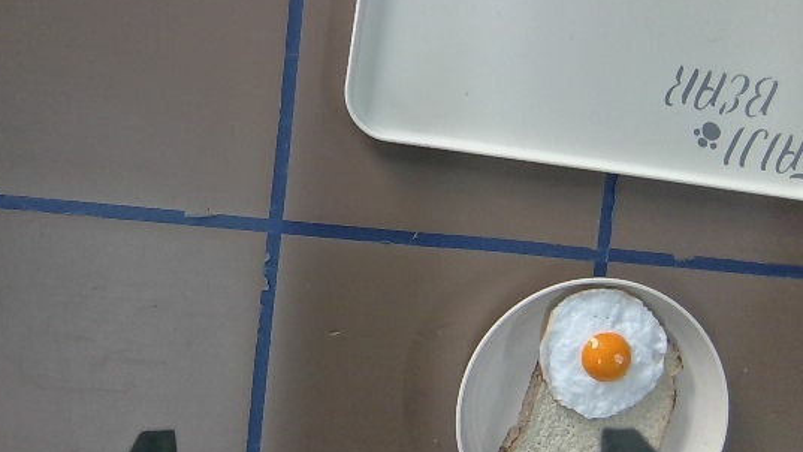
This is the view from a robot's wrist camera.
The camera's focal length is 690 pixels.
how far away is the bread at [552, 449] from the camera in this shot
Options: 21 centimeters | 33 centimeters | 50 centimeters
50 centimeters
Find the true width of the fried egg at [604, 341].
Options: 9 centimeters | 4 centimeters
9 centimeters
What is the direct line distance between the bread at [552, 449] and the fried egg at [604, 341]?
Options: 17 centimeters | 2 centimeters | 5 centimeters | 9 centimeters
9 centimeters
